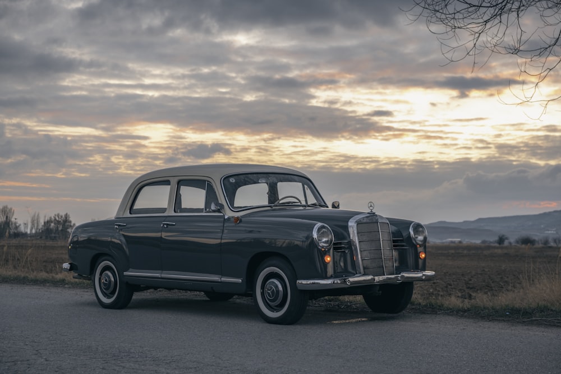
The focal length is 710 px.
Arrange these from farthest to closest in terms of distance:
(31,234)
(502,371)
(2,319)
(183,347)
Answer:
(31,234) → (2,319) → (183,347) → (502,371)

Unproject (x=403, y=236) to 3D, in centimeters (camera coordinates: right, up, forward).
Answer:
(163, -66, 943)

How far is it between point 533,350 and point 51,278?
38.7ft

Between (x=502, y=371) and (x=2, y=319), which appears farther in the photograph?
(x=2, y=319)

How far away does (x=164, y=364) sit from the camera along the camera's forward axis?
6.20 meters

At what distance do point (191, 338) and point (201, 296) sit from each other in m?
5.05

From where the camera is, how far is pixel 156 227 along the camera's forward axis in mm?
10297

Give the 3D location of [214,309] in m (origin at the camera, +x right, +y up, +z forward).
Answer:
(-0.99, -1.82, 10.56)

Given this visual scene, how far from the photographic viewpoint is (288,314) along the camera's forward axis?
848cm

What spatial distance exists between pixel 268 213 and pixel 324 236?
1409 millimetres

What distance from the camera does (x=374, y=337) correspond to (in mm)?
7547

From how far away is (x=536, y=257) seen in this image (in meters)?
53.7

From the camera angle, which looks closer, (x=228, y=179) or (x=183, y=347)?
(x=183, y=347)

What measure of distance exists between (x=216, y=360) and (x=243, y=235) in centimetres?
290

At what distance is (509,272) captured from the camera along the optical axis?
111 feet

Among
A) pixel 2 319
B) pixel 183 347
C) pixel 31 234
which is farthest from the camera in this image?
pixel 31 234

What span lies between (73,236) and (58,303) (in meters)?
1.13

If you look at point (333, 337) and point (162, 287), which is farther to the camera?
point (162, 287)

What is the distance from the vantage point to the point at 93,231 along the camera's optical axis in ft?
37.2

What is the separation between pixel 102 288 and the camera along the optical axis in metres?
11.0

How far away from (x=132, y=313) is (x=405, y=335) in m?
4.24

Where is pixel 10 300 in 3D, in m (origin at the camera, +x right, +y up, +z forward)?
(-4.43, -1.86, 11.63)

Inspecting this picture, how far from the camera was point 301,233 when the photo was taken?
8.41 m
